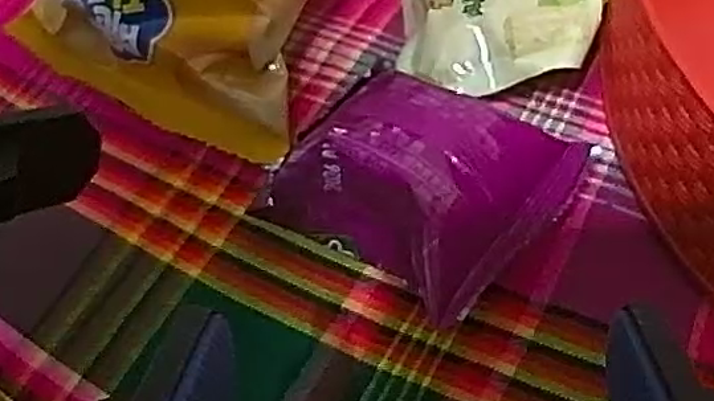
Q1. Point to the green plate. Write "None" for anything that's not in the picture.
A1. None

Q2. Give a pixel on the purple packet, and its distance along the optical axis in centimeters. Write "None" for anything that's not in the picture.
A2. column 427, row 189, 17.0 centimetres

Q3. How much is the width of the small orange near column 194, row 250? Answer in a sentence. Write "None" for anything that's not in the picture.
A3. None

